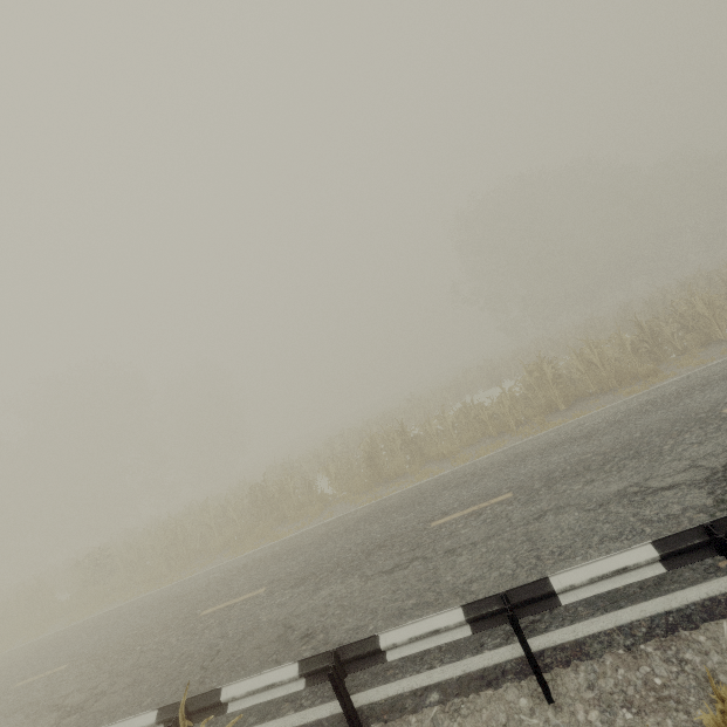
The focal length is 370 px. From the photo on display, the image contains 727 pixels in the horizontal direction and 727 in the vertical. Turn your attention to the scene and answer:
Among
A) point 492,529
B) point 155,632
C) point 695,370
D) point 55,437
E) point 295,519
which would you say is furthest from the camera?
point 55,437

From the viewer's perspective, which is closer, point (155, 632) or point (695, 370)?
point (155, 632)

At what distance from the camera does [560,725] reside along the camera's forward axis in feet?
10.9

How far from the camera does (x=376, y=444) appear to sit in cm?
1480

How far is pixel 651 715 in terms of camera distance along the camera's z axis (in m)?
3.11

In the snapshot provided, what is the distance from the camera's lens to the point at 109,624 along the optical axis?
1121cm

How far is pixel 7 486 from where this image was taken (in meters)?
34.3

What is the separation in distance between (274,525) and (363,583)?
9327mm

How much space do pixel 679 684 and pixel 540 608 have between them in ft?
3.68

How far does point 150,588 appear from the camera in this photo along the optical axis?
1387 cm

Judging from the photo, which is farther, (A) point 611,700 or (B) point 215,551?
(B) point 215,551

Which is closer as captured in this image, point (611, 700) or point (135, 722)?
point (611, 700)

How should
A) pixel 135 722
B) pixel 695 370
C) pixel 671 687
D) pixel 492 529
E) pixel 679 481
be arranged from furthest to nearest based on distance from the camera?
pixel 695 370, pixel 492 529, pixel 679 481, pixel 135 722, pixel 671 687

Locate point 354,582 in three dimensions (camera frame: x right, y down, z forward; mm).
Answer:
(-177, 4083, 6955)

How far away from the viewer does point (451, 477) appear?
1050 cm

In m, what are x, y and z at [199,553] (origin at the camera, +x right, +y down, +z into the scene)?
(-7.05, 8.17, 16.01)

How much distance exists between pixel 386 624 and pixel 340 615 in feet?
3.57

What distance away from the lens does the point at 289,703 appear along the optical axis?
4.83 meters
